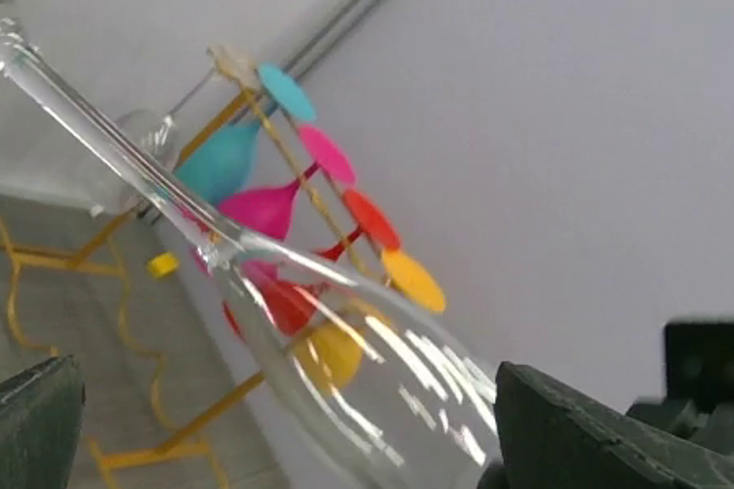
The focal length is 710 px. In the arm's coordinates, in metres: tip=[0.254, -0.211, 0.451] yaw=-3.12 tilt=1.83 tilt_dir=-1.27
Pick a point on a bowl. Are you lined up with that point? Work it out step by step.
Bowl: pixel (375, 385)
Going straight down, the gripper lands: below the image
Offset right in the image ≈ 0.037 m
Offset up in the image ≈ 0.033 m
Image right, in the arm's axes = (cos(yaw), sin(yaw)) = (cos(-3.12), sin(-3.12)) = (-1.000, -0.022)
Image up, in the arm's axes = (-sin(yaw), cos(yaw)) = (0.022, -1.000)
Move = offset right * image right + offset up * image up = 0.037 * (-1.000, -0.022) + 0.033 * (0.022, -1.000) = (-0.036, -0.034) m
Goal = tip + move = (0.254, -0.211) + (-0.036, -0.034) = (0.218, -0.245) m
Length of the move = sqrt((-0.036)^2 + (-0.034)^2) = 0.050 m
Lined up (within 0.02 m)? 0.050 >= 0.02, so no
